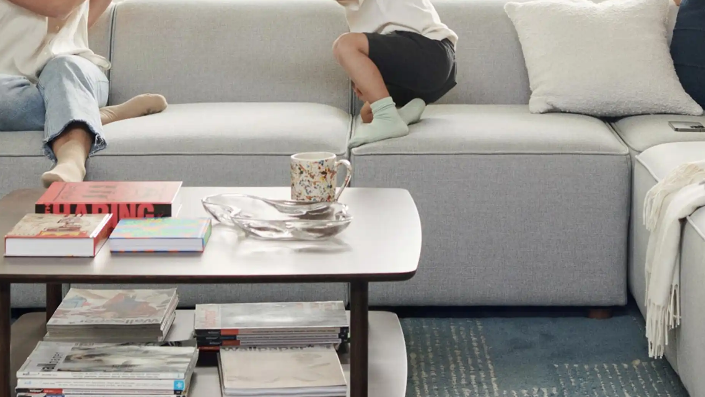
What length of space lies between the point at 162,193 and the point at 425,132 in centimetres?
93

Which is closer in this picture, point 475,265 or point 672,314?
point 672,314

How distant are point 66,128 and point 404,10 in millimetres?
951

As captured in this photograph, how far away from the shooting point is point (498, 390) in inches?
101

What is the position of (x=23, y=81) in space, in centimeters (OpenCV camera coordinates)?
(-77, -27, 308)

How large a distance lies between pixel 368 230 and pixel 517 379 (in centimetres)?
59

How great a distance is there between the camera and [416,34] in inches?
132

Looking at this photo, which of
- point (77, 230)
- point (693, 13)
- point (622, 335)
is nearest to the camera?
point (77, 230)

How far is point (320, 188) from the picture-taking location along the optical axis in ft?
7.54

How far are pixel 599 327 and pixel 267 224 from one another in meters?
1.05

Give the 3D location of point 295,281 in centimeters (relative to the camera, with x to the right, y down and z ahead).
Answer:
(-8, 12, 194)

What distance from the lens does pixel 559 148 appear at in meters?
2.99

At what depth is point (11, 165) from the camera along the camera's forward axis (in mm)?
2904

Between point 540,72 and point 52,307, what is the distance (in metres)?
1.50

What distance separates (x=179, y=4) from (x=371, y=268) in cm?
183

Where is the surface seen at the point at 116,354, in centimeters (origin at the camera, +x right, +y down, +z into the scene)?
(-39, 26, 218)

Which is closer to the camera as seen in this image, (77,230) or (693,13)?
(77,230)

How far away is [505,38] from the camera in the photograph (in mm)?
3588

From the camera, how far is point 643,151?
9.90ft

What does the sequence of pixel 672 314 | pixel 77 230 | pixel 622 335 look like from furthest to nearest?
pixel 622 335
pixel 672 314
pixel 77 230

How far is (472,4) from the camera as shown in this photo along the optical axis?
3641 mm

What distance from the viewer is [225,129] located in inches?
119
